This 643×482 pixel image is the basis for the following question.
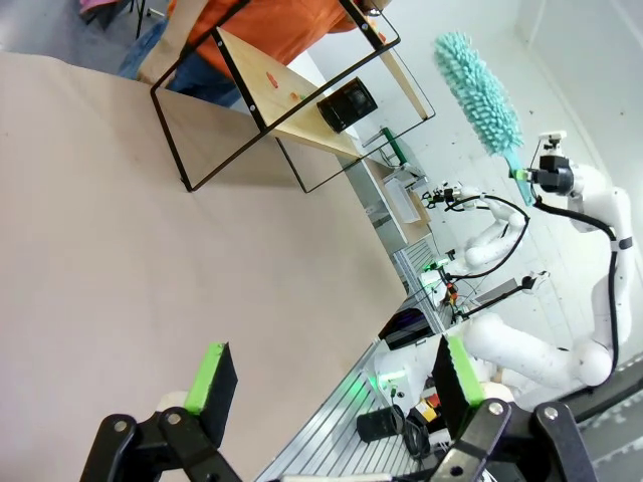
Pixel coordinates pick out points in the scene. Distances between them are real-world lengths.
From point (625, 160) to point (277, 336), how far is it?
131.11 inches

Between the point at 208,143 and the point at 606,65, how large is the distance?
2.934 meters

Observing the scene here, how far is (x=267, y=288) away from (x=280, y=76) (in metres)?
0.360

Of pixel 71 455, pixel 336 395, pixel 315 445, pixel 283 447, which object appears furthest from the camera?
pixel 336 395

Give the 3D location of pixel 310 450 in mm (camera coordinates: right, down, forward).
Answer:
(-35, 377, 648)

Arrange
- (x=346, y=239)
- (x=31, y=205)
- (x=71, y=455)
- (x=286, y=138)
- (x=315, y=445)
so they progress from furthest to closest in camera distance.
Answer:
(x=346, y=239), (x=315, y=445), (x=286, y=138), (x=31, y=205), (x=71, y=455)

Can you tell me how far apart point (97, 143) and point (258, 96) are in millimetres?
221

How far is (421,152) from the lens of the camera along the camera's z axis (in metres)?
3.706

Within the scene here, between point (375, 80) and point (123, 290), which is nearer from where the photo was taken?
point (123, 290)

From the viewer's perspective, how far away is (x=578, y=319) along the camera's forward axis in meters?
3.148

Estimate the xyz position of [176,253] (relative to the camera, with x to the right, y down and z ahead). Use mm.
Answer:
(-190, -7, 424)

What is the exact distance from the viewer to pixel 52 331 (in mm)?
242

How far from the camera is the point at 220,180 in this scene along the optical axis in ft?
1.936

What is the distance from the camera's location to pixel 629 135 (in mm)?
2057

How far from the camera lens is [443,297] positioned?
219.2 cm

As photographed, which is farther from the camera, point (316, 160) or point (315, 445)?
point (316, 160)

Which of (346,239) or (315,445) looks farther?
(346,239)

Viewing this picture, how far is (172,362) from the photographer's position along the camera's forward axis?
1.123 feet

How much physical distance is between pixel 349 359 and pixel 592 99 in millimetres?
3286

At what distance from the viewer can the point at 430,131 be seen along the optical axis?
362.9 centimetres

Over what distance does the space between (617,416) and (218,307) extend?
339.6cm

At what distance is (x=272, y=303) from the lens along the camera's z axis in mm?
552

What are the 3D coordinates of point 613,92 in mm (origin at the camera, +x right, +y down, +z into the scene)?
(2228, -1304, 1990)
